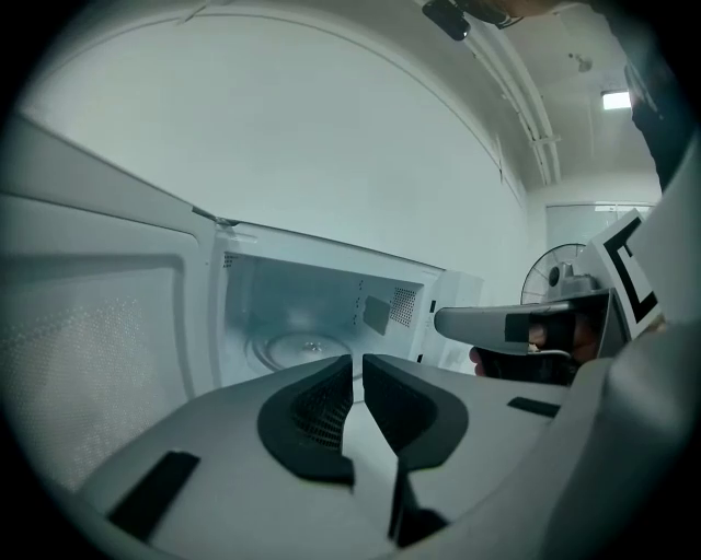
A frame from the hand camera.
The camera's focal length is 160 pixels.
The scene depth at the surface at (428, 391) is 60 millimetres.
From the camera's viewpoint, the closer of the surface at (218, 306) and the surface at (435, 378) is the surface at (435, 378).
The surface at (238, 386) is at a depth of 61 millimetres.
Along the optical axis, the surface at (284, 304) is offset behind the surface at (392, 273) by 168 millimetres.
Seen from the camera, the surface at (288, 293) lies at a depth of 422 millimetres.
Between the surface at (284, 304) and the surface at (218, 306), the distance is 270 millimetres.
